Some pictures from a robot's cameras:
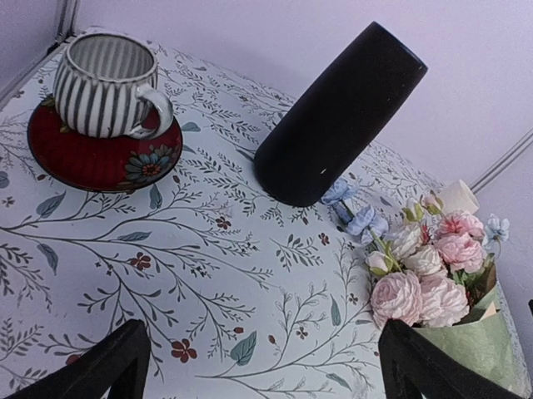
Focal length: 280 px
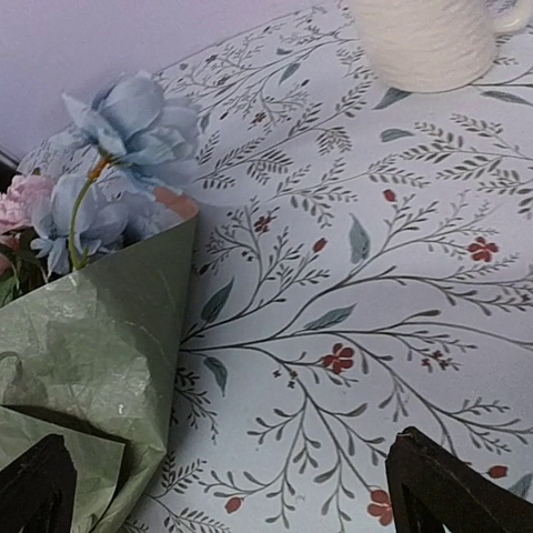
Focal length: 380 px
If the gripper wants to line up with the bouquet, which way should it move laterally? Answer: left
